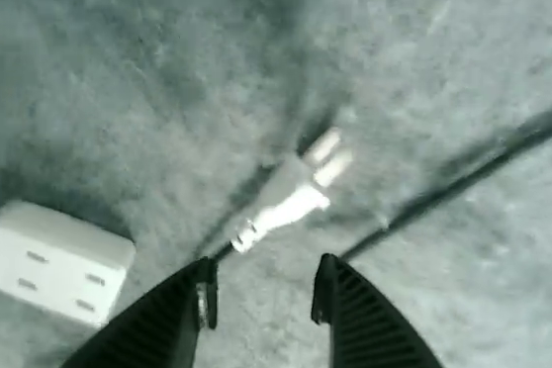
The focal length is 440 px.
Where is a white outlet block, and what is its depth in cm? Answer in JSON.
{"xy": [50, 262], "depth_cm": 15.7}
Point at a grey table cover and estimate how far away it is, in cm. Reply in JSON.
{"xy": [126, 62], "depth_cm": 14.6}
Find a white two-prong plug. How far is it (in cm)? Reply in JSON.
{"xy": [292, 199], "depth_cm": 16.5}
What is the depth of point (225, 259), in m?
0.176
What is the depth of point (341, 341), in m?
0.092
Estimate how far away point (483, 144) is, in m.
0.159
